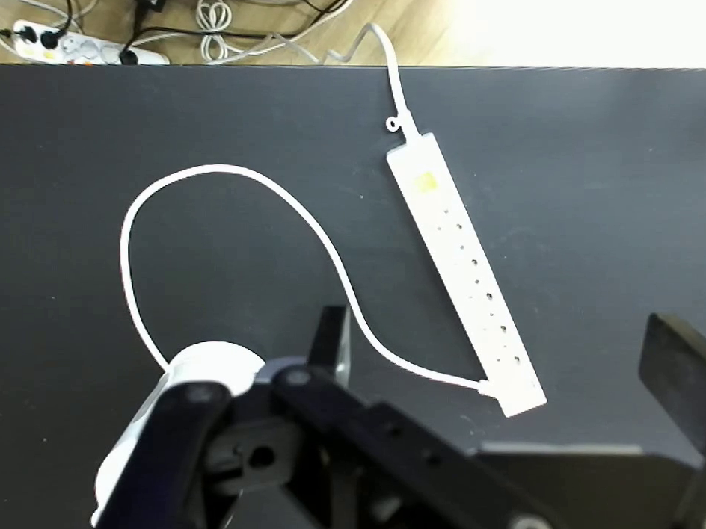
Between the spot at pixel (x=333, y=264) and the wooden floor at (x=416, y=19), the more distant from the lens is the wooden floor at (x=416, y=19).
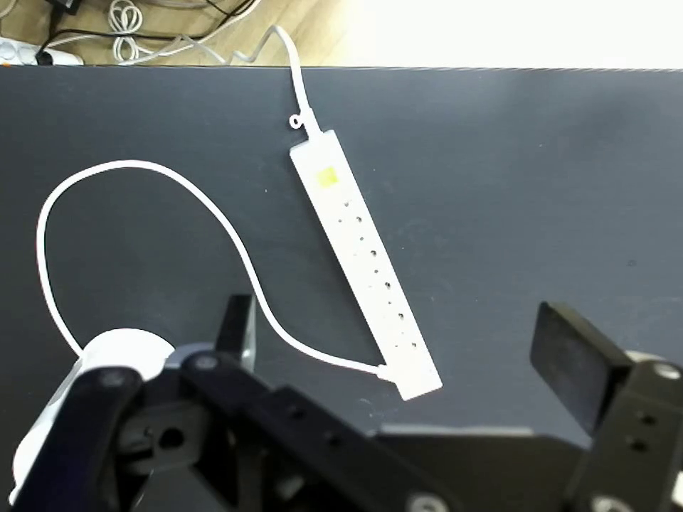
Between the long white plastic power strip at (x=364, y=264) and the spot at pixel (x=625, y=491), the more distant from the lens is the long white plastic power strip at (x=364, y=264).
